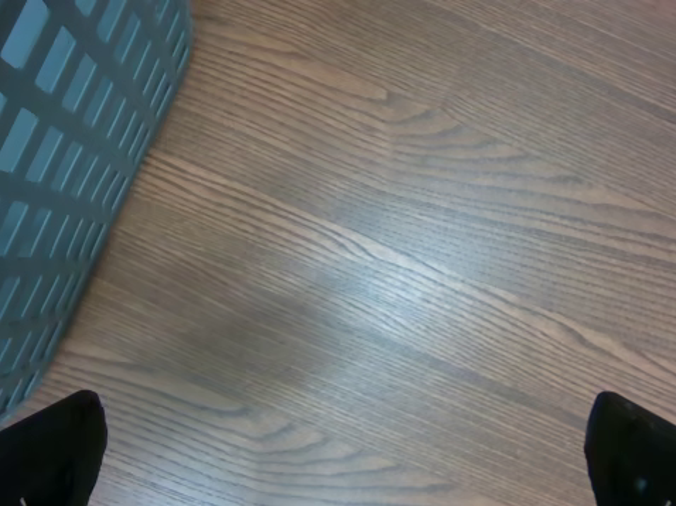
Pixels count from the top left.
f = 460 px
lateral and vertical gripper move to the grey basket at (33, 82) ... 119 millimetres to the left; 55 millimetres up
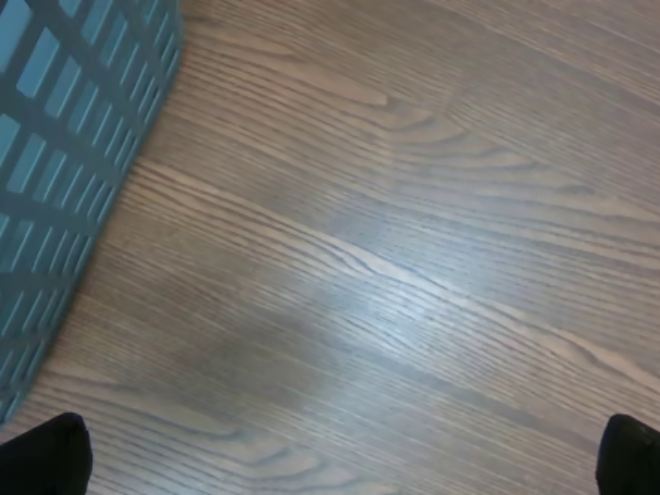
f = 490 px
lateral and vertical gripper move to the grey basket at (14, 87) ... 119 millimetres to the left; 55 millimetres up
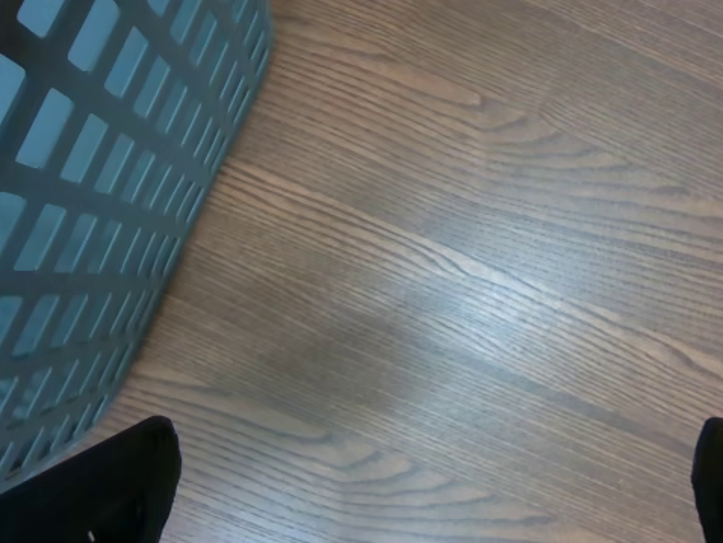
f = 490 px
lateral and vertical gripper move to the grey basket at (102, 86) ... 119 millimetres to the left; 55 millimetres up
